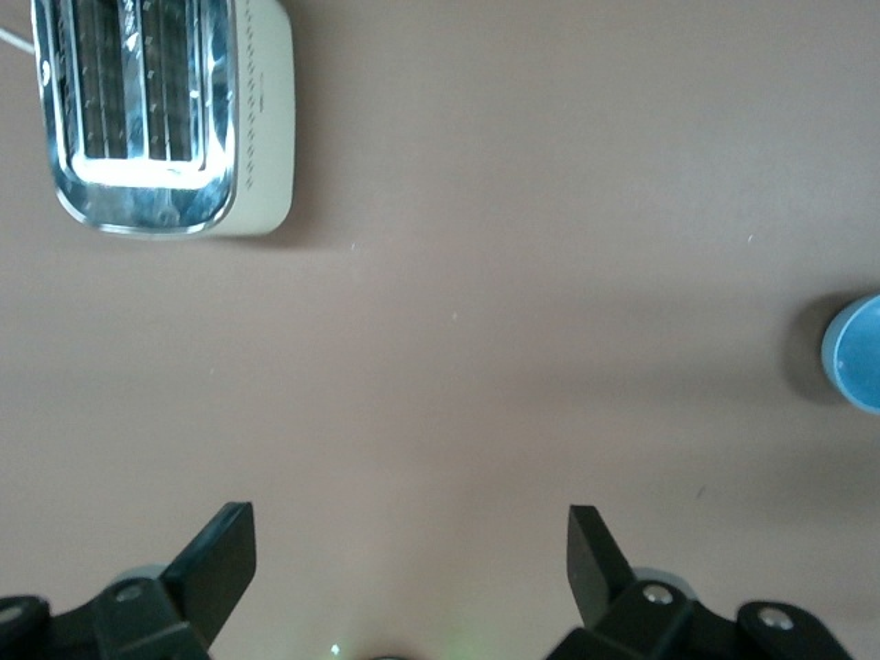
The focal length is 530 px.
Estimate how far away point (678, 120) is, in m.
0.57
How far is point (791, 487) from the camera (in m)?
0.65
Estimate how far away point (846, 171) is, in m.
0.58
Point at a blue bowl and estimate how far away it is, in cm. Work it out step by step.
Location: (850, 344)
Opposite edges: (851, 305), (851, 402)
Size in the image = 402 - 305 = 97 px
Real size ≈ 10.4 cm
Distance = focal length × real size / size in the image = 530 × 10.4 / 97 = 56.8 cm
